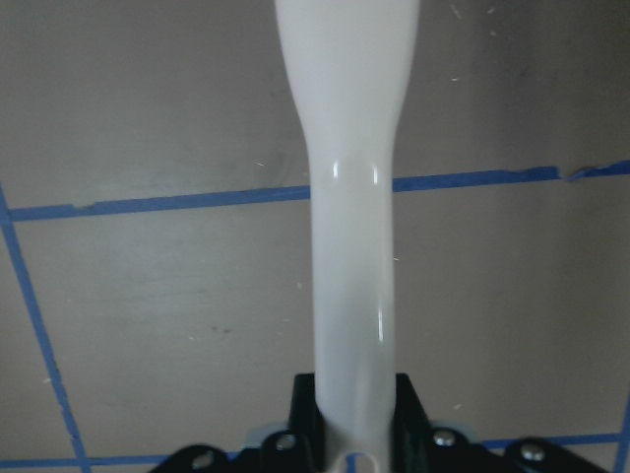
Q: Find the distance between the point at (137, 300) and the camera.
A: 35.6 centimeters
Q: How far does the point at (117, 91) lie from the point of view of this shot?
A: 30.0 centimeters
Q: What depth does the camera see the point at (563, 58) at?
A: 28.5 centimeters
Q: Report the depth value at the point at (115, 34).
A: 28.8 centimeters
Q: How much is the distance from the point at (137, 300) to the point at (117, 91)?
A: 15.5 centimeters
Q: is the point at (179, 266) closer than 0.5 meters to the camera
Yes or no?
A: Yes
